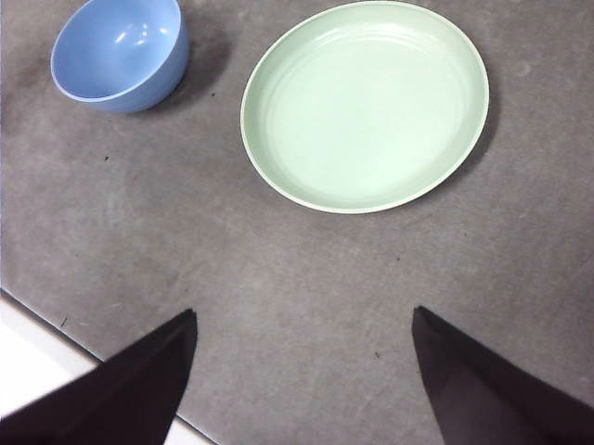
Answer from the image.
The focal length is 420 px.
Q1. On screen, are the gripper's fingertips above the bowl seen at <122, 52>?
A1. no

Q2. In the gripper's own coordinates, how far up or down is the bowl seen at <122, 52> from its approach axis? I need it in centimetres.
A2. up 7.8

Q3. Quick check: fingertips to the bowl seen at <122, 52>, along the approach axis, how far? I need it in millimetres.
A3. 380

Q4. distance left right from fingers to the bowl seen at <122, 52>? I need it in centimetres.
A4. left 19.5

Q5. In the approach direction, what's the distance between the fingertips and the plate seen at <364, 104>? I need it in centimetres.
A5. 27.3

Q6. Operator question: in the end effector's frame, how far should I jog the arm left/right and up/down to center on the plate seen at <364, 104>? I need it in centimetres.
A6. right 5.2 / up 3.5

